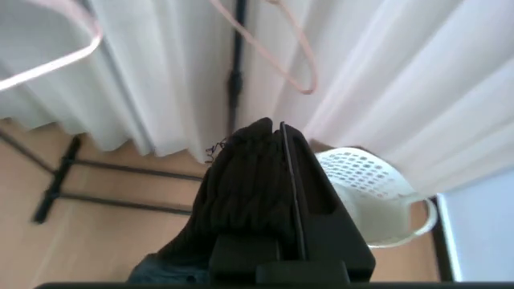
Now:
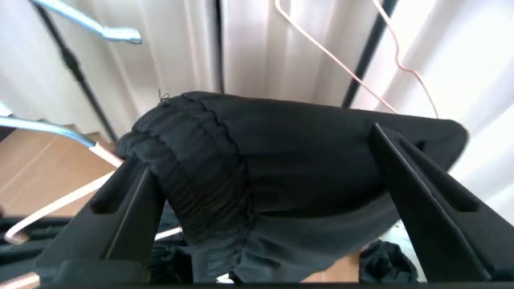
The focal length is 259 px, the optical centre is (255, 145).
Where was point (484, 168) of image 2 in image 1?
[404, 110]
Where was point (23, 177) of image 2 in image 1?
out of view
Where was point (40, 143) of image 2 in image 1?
out of view
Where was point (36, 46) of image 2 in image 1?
out of view
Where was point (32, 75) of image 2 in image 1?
out of view
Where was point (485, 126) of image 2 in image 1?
[402, 65]
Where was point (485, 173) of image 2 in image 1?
[405, 114]
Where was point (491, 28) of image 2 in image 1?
out of view
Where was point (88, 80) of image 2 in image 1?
out of view
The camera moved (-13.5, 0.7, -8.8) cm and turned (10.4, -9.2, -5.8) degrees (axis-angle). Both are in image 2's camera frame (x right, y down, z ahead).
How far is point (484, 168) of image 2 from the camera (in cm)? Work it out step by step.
In image 1: (404, 110)
Lens distortion: too large to triangulate
Depth by eye ≈ 76.8 cm
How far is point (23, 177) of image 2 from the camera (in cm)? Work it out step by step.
In image 1: out of view, so can't triangulate
Depth by eye ≈ 134.7 cm
